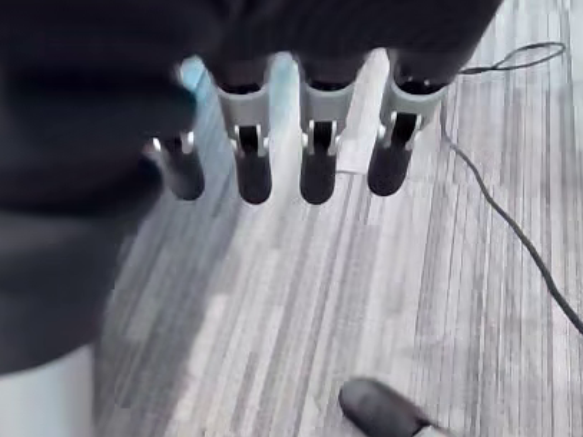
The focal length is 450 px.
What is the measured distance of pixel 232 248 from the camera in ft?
2.416

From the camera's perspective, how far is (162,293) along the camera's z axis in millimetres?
707

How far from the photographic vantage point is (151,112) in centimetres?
6.8

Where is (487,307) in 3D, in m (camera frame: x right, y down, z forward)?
(0.278, 0.125, 0.613)

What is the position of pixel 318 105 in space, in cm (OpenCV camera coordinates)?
(0.9, -3.7, 15.8)

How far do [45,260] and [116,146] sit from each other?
20 millimetres

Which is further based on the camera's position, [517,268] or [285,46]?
[517,268]

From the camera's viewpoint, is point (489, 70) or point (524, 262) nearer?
point (524, 262)

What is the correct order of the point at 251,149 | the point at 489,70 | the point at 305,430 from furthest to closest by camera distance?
the point at 489,70
the point at 305,430
the point at 251,149

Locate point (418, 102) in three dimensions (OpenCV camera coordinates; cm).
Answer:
(3.7, -3.3, 13.5)

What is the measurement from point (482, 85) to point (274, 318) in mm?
571

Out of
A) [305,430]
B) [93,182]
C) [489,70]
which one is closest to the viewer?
[93,182]

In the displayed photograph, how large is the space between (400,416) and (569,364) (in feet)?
0.781

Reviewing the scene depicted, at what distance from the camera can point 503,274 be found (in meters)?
0.637

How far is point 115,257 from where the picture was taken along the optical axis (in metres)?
0.077

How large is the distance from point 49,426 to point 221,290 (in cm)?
61.9

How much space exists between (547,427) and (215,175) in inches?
25.40

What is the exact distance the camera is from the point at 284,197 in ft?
2.554

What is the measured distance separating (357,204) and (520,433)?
410 mm

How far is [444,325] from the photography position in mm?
607

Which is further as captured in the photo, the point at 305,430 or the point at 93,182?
the point at 305,430

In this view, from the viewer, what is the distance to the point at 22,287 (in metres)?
0.069

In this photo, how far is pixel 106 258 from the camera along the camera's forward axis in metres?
0.075
